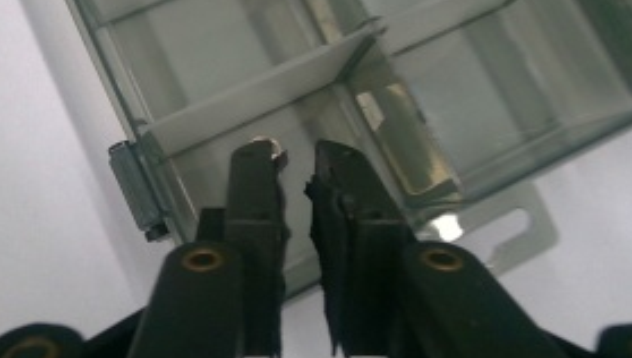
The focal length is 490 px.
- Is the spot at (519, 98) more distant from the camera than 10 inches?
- no
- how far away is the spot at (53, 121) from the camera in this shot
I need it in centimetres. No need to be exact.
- 14 centimetres
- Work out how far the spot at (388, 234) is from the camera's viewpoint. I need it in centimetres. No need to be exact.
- 7 centimetres
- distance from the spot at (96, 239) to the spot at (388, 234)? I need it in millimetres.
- 103 millimetres
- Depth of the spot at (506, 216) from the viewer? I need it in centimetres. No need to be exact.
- 14 centimetres
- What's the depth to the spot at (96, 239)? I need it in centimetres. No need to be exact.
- 14 centimetres
